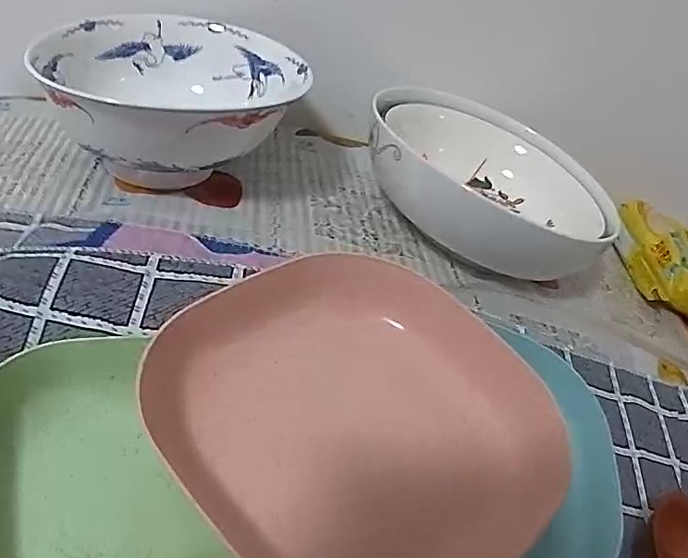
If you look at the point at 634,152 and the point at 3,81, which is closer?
the point at 3,81

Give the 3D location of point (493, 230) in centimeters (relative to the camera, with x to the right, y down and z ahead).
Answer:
(8.9, -3.2, 33.2)

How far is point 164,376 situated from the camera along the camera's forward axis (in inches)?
7.39

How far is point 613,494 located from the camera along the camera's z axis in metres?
0.24

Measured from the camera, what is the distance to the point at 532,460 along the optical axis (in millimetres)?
198

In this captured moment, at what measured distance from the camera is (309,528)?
0.17 metres

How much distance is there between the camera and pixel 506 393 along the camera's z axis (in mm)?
218

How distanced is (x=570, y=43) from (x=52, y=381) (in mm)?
480

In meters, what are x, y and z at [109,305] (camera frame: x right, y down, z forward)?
(-0.106, 0.010, 0.244)

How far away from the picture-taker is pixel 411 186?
0.35m

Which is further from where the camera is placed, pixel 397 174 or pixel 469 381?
pixel 397 174

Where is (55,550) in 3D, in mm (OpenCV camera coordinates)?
(-99, 93, 164)

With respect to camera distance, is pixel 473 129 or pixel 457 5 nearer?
pixel 457 5

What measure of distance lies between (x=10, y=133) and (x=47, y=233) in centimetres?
14.7

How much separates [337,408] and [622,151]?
1.507 feet

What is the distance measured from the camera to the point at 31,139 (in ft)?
1.20

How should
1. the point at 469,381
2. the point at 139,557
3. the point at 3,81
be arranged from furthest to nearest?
the point at 3,81 → the point at 469,381 → the point at 139,557

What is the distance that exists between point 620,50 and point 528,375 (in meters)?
0.40

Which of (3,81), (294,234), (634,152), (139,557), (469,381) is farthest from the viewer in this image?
(634,152)

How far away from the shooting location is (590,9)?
42.9 cm

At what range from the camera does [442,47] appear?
0.45 meters

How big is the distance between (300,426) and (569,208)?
32.5 cm

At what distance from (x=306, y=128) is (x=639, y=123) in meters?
0.33
